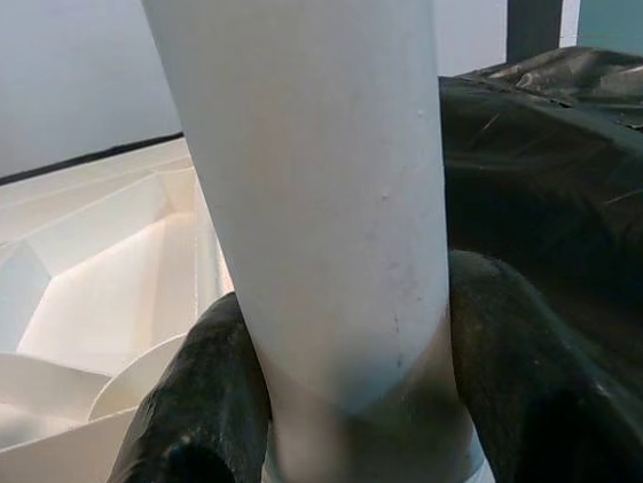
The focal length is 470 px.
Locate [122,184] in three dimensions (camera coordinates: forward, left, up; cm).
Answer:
(35.7, 15.5, 4.5)

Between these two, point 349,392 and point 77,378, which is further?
point 77,378

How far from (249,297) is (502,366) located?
36mm

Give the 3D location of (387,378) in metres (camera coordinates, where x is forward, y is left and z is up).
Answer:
(0.068, -0.010, -0.020)

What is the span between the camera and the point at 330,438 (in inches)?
2.86

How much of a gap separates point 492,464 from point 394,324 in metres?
0.025

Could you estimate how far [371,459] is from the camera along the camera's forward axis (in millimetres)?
74

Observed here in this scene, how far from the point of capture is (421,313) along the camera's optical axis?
0.067 meters

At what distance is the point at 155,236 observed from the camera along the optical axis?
332 millimetres

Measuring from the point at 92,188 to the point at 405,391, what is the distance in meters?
0.345

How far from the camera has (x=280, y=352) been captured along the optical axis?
0.069 meters

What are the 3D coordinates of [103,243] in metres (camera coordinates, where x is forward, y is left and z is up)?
(0.328, 0.156, -0.002)

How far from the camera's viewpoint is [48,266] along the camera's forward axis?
309 millimetres

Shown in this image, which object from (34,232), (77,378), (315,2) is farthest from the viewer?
(34,232)

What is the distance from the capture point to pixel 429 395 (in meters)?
0.072

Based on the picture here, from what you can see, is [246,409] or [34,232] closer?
[246,409]

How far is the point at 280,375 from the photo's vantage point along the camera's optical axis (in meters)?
0.071

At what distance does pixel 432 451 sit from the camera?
0.075m

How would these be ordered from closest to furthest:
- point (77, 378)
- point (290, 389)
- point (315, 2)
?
point (315, 2), point (290, 389), point (77, 378)
